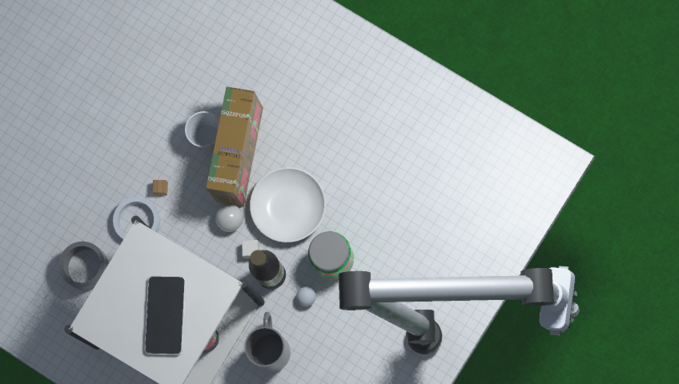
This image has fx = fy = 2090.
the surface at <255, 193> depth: 4.30 m.
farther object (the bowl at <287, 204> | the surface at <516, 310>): The surface at <516, 310>.
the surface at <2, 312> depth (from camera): 4.33 m.
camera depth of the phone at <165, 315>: 4.01 m.
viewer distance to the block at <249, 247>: 4.28 m.
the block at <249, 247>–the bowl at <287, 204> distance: 0.12 m.
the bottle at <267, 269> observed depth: 4.12 m.
